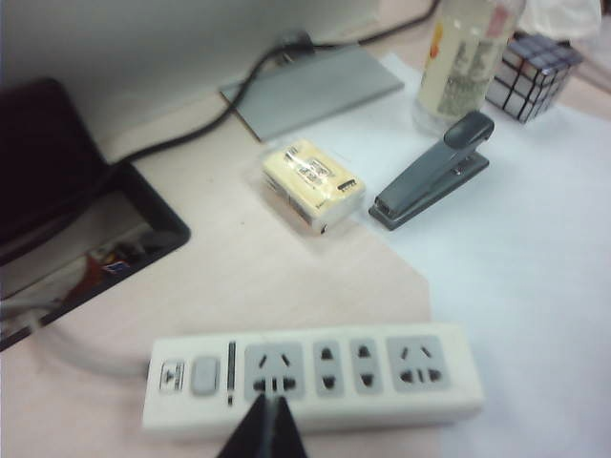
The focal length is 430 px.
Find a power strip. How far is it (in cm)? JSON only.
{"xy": [310, 379], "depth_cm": 25.5}
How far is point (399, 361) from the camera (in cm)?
26.5
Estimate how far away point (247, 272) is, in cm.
33.4
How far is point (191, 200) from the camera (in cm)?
37.2
